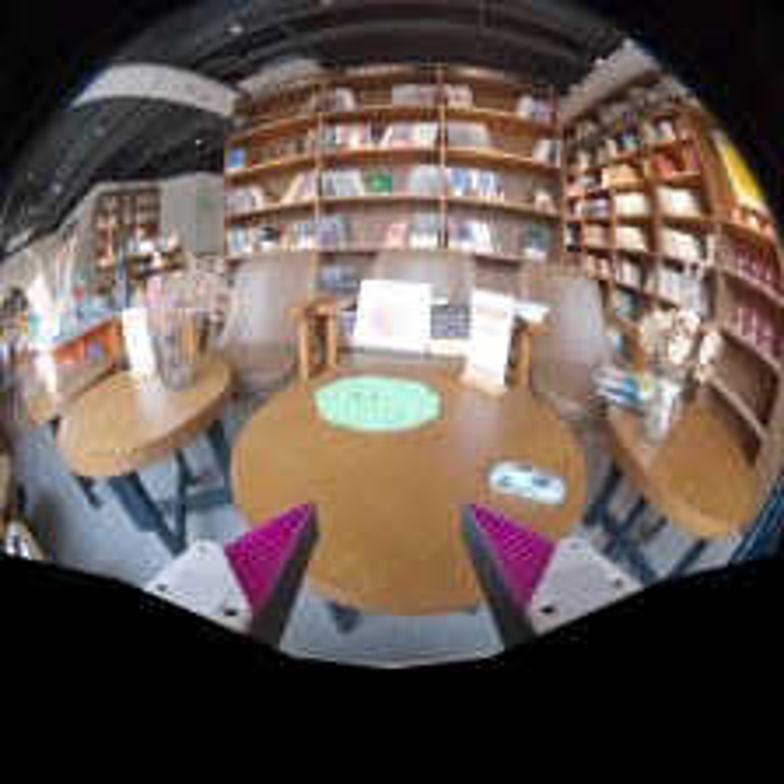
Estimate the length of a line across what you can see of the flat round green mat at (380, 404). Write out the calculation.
Physical size ≈ 24.9 cm
Endpoints: (316, 404), (439, 404)
Size in the image = 439 - 316 = 123 px
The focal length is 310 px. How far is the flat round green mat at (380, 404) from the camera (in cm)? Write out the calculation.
Distance from the camera = focal length * physical size / size in the image = 310 * 24.9 / 123 = 62.8 cm
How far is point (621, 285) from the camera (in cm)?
230.9
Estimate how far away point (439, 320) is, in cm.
118.1
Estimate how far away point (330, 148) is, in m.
1.627
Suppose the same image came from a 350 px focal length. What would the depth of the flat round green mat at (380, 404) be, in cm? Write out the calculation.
Distance from the camera = focal length * physical size / size in the image = 350 * 24.9 / 123 = 70.9 cm
